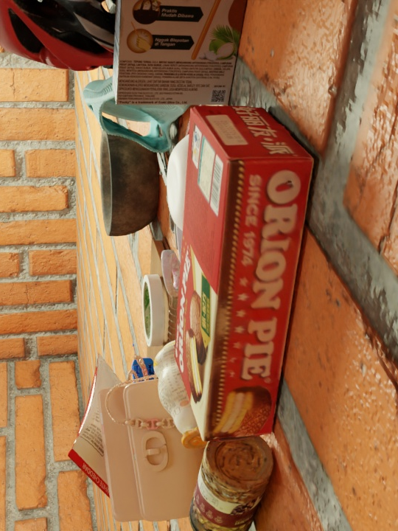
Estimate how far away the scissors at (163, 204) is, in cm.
86.9
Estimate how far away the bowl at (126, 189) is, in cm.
100.9
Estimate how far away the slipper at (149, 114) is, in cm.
80.7
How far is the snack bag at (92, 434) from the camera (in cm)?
84.0
